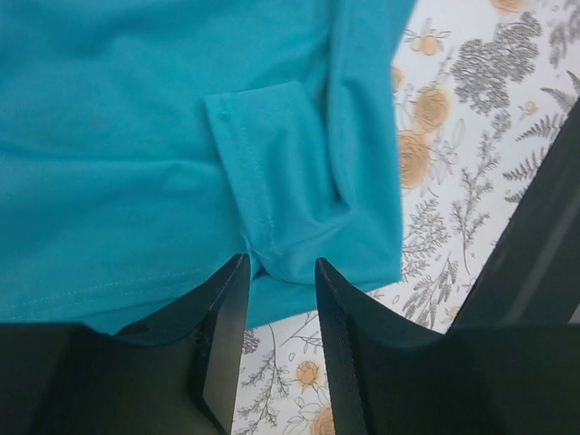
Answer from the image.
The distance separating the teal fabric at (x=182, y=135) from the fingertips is 0.108 m.
